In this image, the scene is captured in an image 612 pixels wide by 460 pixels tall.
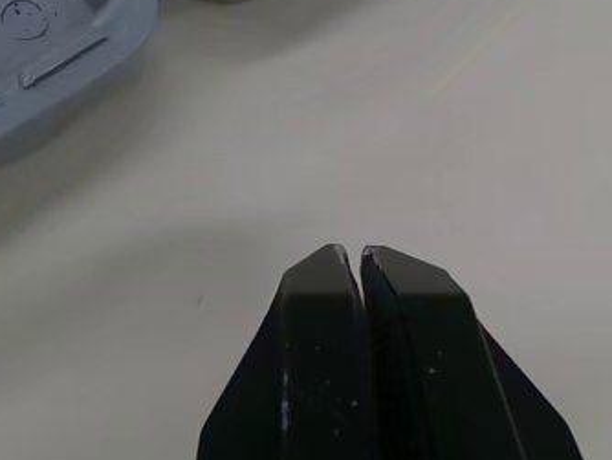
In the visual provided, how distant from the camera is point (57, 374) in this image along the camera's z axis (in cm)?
12.0

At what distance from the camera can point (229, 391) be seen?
0.224 ft

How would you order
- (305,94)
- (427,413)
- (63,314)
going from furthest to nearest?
1. (305,94)
2. (63,314)
3. (427,413)

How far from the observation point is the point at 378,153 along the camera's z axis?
151mm

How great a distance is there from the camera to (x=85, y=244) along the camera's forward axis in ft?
0.412

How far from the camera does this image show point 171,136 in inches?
5.32

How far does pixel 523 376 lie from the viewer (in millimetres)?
70

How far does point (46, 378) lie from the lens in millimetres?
120

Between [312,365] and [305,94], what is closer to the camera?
[312,365]

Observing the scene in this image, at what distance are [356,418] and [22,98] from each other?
0.078m

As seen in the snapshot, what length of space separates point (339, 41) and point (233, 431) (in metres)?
0.107

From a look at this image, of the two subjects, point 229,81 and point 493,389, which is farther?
point 229,81

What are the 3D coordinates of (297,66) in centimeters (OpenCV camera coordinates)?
(-0.2, -3.4, 14.8)

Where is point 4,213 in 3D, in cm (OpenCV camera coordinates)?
(-5.2, -0.3, 12.2)

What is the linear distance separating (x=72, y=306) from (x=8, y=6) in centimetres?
5.5

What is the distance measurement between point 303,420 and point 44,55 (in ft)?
0.262

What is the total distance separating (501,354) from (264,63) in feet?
0.301

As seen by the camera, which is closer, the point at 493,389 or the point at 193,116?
the point at 493,389

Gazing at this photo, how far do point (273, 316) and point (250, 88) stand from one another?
0.076 m

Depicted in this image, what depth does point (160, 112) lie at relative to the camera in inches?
5.33

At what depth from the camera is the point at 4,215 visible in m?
0.122

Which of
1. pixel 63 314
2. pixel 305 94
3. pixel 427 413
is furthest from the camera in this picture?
pixel 305 94

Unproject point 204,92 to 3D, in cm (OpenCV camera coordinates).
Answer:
(-2.0, -2.7, 13.9)
